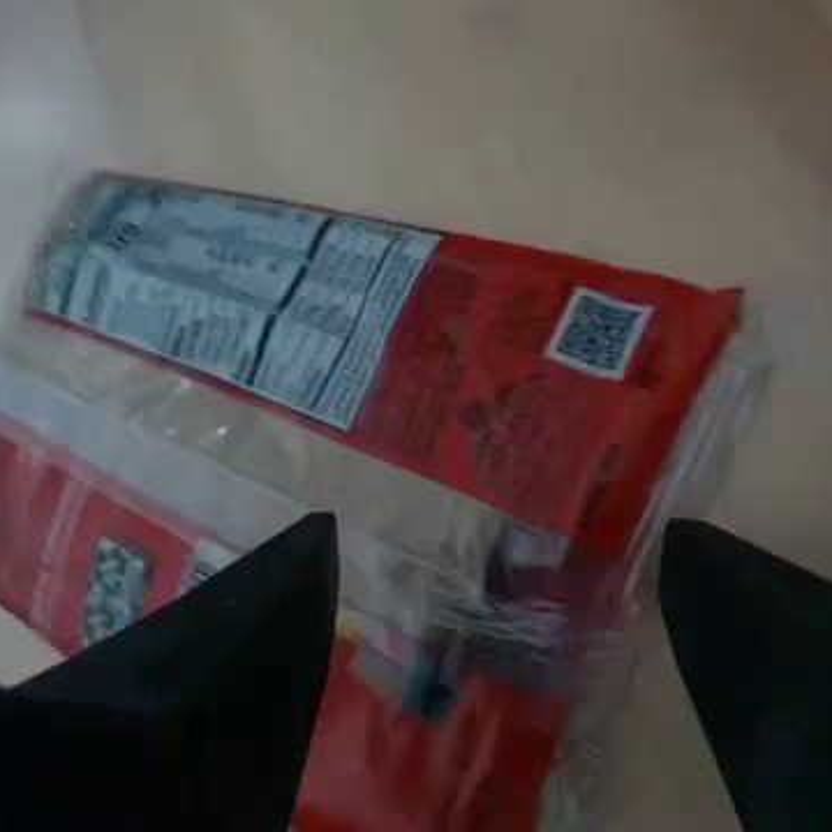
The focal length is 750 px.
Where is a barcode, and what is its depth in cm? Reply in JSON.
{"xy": [595, 338], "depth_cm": 10.7}
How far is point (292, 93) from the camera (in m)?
0.159
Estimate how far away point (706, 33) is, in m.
0.116
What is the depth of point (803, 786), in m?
0.073
